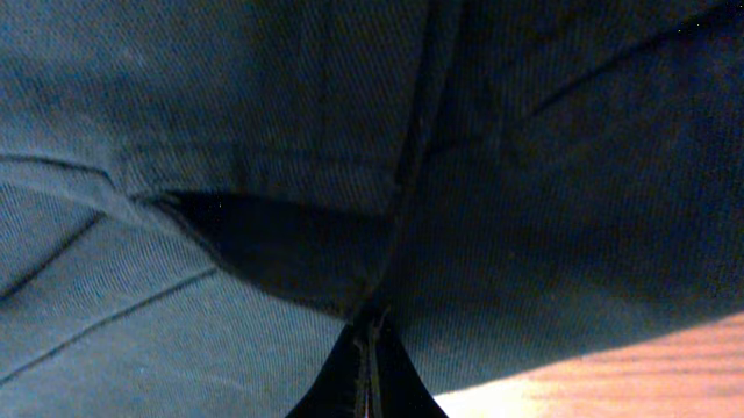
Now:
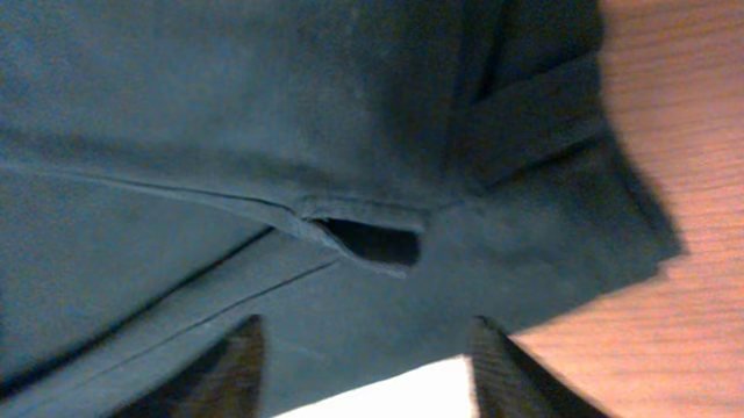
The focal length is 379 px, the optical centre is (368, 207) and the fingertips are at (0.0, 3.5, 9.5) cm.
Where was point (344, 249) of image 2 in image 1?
[215, 257]
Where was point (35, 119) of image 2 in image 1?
out of view
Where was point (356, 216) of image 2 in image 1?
[241, 183]
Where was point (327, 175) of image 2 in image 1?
[166, 98]
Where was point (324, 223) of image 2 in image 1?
[175, 205]
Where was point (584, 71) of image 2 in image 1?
out of view
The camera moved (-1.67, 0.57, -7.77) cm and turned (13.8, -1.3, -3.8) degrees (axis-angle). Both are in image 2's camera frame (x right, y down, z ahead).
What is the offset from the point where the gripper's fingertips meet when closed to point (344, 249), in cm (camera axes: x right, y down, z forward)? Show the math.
Match in image 1: (215, 257)
Lens distortion: small
With the camera's turn undone = (215, 257) rotated by (-13.8, 1.3, 3.8) degrees = (210, 343)
Parallax in x = 210 - 344 = -134 px
Pixels from centre = 210 - 368 = -158 px
Depth = (focal length × move right - pixels from centre × move ahead) / parallax = (379 × (-1.67) - (-158) × (-7.77)) / (-134) = (-632.93 - 1227.66) / (-134) = -1860.59 / (-134) = 13.9 cm
Right of the camera = (x - centre x) × depth / focal length = (344 - 368) × 13.9 / 379 = -0.9 cm
Down from the camera = (y - centre y) × depth / focal length = (249 - 207) × 13.9 / 379 = 1.5 cm
Offset = (right, down, depth) - fingertips = (-0.9, 1.5, 13.9) - (0.0, 3.5, 9.5) = (-0.9, -2.0, 4.4) cm
If I closed now, would that point be between the fingertips? no
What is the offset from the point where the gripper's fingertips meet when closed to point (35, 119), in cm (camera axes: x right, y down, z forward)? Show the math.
Match in image 1: out of view, so can't triangulate
Depth ≈ 16.2 cm
Right of the camera ≈ -14.4 cm
Down from the camera ≈ -3.8 cm
Offset = (right, down, depth) - fingertips = (-14.4, -3.8, 16.2) - (0.0, 3.5, 9.5) = (-14.4, -7.3, 6.7) cm
If I closed now, would that point be between the fingertips? no
